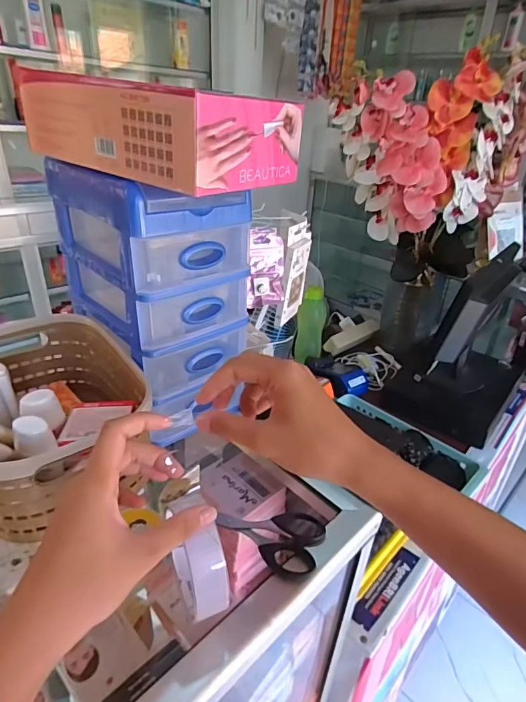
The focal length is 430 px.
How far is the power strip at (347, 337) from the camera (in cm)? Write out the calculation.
Edges: (324, 350), (377, 322)
Actual span ≈ 17.0 cm
Span in the image = √((377 - 324)² + (350 - 322)²) = 60 px
Distance from the camera = focal length × actual span / span in the image = 430 × 17.0 / 60 = 121.8 cm
